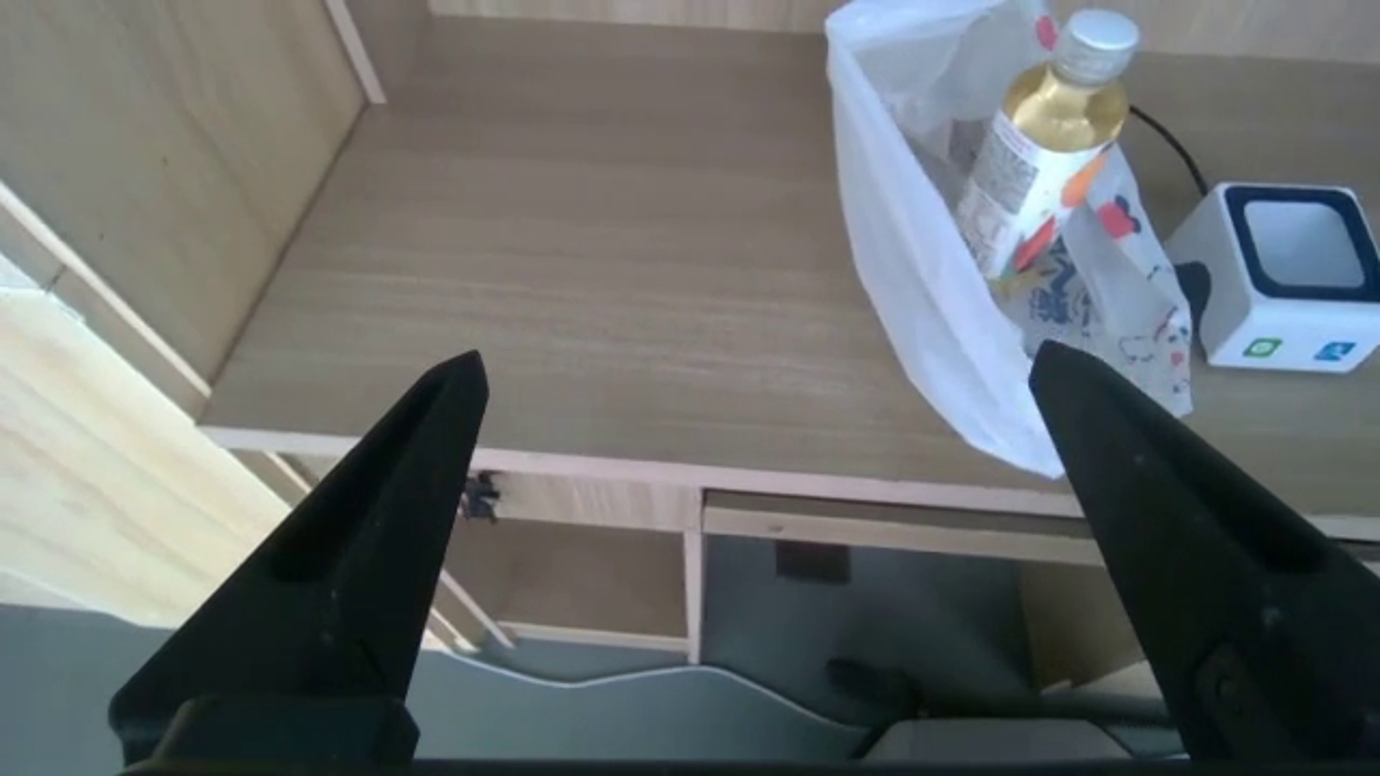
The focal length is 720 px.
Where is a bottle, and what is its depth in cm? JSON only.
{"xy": [1066, 106], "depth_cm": 38.9}
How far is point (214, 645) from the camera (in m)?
0.073
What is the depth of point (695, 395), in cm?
44.7
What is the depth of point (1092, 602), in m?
0.865
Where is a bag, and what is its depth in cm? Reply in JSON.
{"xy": [928, 54], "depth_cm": 50.8}
